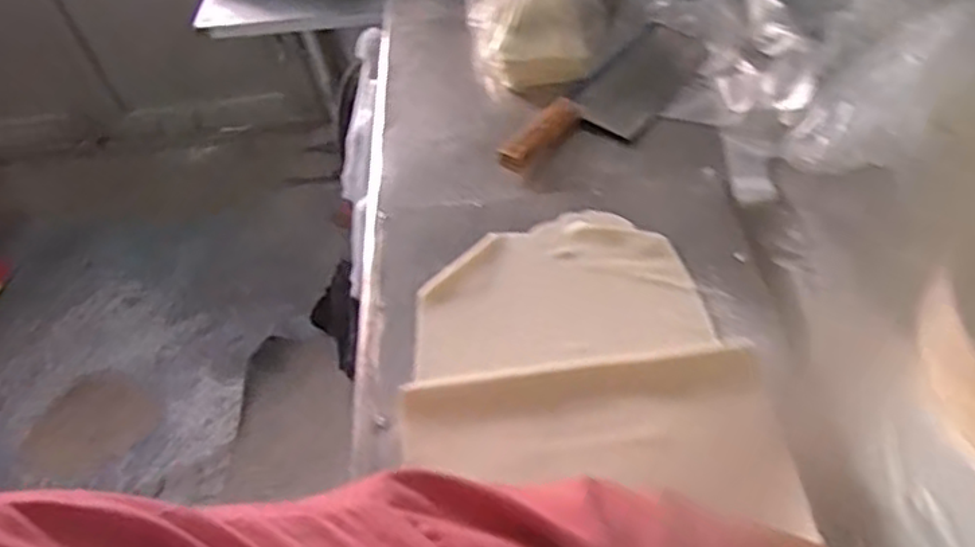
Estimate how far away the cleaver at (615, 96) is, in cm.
90.2
